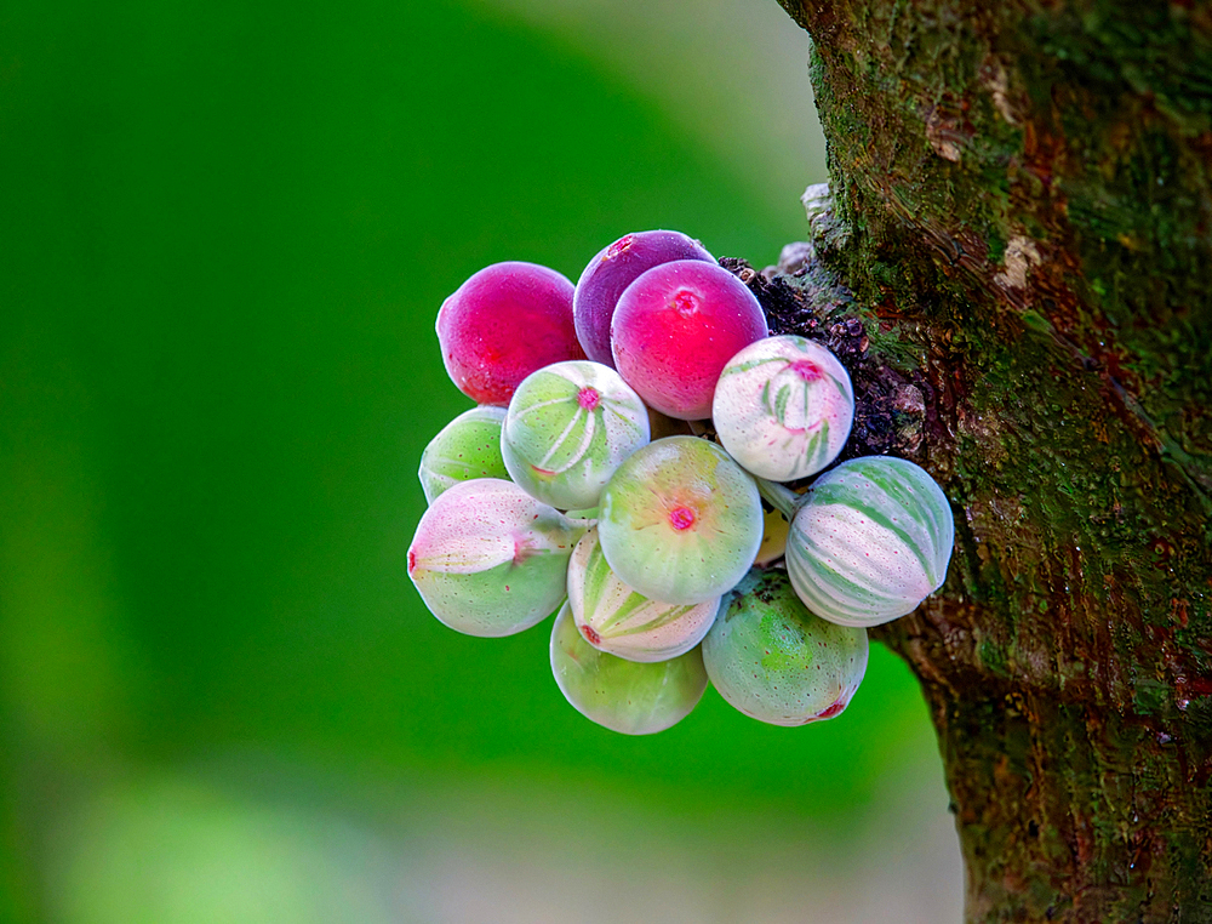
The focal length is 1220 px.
Query: width of the white striped fig seen at (491, 558)? A rough figure will do.
Result: approximately 28 mm
Query: Can the hand, opened 180 mm, get around the fig cluster?
Result: yes
Query: Give me the range from the camera to the fig cluster. A rough figure will do.
Result: approximately 198 mm
